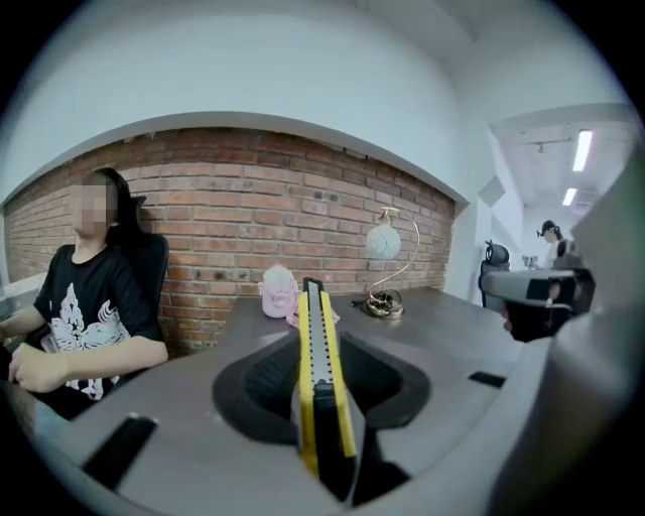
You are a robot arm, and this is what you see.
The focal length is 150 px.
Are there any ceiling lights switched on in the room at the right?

Yes, bright ceiling lights are on.

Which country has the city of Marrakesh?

Morocco

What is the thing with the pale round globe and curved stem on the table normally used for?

It looks like a table lamp, which is normally used to give light.

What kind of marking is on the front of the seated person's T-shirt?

A white graphic print with pinkish touches

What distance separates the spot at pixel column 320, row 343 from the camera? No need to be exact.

102mm from the camera.

